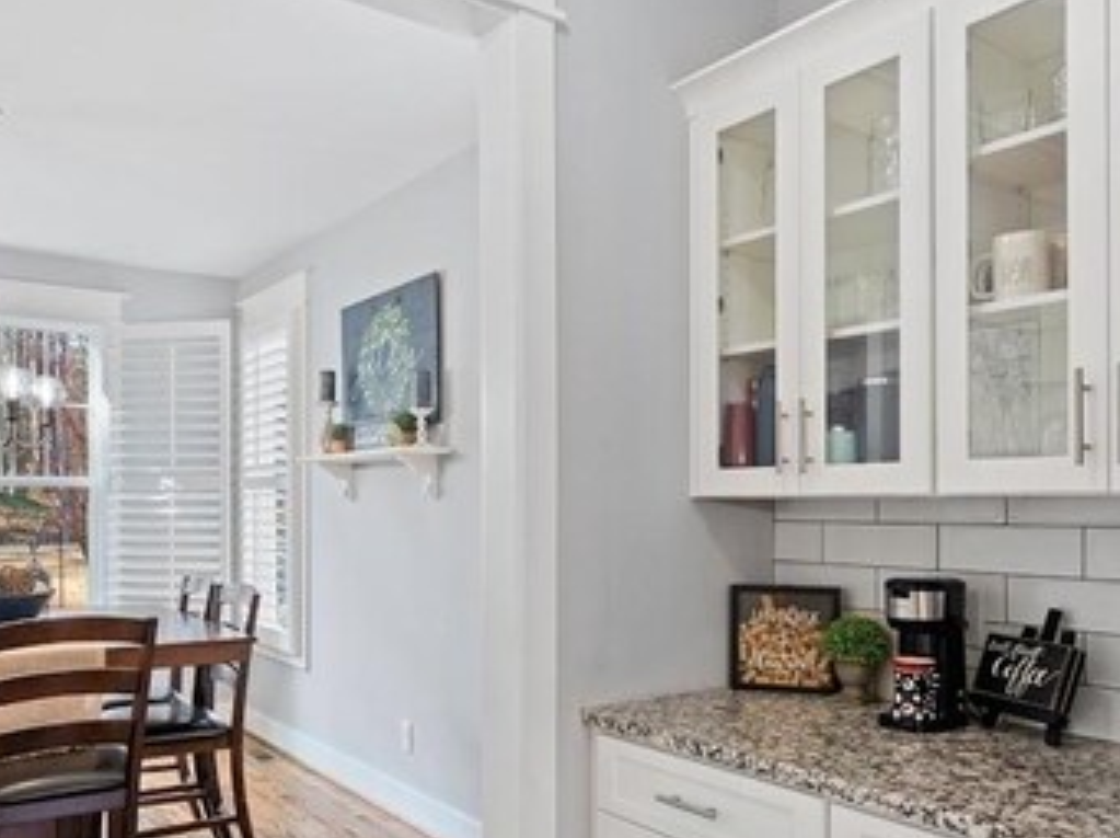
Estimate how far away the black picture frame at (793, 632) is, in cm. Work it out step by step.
Opposite edges: (729, 611), (842, 611)
True span ≈ 25.9 cm
Span in pixels = 842 - 729 = 113 px
Focal length ≈ 1020 px
Depth = focal length × true span / span in pixels = 1020 × 25.9 / 113 = 233.8 cm
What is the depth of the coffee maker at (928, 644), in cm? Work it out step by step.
Opposite edges: (923, 576), (923, 731)
True span ≈ 29.4 cm
Span in pixels = 731 - 576 = 155 px
Depth = focal length × true span / span in pixels = 1020 × 29.4 / 155 = 193.5 cm
